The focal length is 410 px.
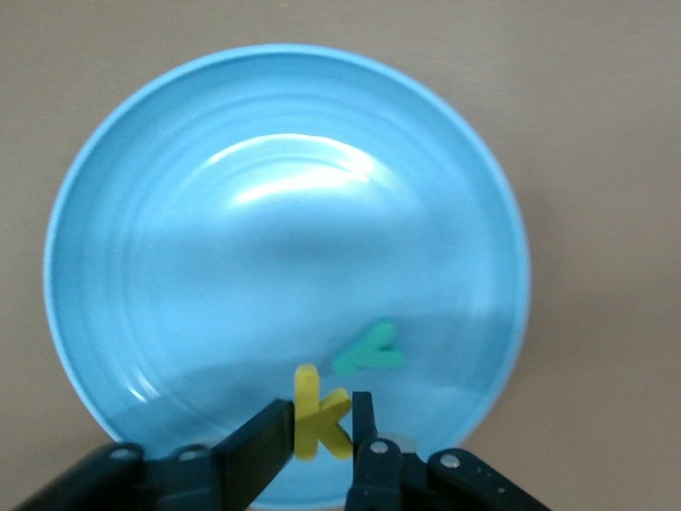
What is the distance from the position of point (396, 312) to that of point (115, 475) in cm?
12.5

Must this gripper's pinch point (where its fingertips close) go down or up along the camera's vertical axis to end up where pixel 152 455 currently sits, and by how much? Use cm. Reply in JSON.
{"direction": "down", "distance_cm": 2.4}

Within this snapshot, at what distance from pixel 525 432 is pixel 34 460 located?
0.25 meters

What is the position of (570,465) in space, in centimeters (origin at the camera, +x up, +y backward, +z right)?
(-11.1, -22.0, 12.2)

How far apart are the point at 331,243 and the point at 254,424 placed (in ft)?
0.28

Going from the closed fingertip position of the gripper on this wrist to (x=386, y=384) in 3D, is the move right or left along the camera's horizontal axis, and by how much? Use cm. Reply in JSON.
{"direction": "right", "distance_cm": 3.1}

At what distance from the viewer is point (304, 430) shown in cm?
14.5

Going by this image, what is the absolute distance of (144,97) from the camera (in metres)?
0.15

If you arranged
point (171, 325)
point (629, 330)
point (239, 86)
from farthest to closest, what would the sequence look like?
1. point (629, 330)
2. point (171, 325)
3. point (239, 86)

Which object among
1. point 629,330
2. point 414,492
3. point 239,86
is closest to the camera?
point 414,492

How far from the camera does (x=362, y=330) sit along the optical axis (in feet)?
0.64

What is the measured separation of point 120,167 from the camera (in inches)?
6.52

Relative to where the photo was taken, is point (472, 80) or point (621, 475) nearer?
point (472, 80)

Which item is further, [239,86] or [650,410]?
[650,410]

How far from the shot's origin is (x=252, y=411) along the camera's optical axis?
7.71 inches

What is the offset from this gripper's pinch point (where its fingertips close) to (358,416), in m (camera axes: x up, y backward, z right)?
(0.009, 0.025, 0.015)

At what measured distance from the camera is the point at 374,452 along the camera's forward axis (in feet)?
0.38

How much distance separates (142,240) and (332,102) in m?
0.10

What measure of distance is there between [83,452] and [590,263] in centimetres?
26.7

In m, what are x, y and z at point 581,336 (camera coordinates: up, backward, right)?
(-0.039, -0.208, 0.121)

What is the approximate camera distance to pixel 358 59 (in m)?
0.16

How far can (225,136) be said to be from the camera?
0.568 feet

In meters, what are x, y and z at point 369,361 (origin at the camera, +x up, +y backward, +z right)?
(-0.047, -0.192, 0.012)

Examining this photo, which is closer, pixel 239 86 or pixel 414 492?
pixel 414 492

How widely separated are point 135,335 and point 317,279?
84 mm

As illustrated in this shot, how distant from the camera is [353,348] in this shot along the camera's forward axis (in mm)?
192

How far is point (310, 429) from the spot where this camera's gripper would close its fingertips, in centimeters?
1.8
